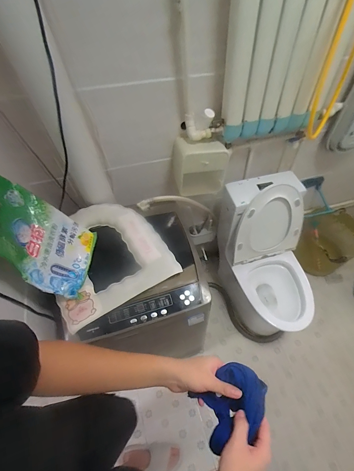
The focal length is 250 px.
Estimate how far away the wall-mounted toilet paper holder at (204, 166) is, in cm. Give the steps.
Edges: (183, 136), (183, 196)
Real size ≈ 24.8 cm
Size in pixels = 196 − 136 = 60 px
Distance from the camera = focal length × real size ÷ size in pixels = 250 × 24.8 ÷ 60 = 103.3 cm
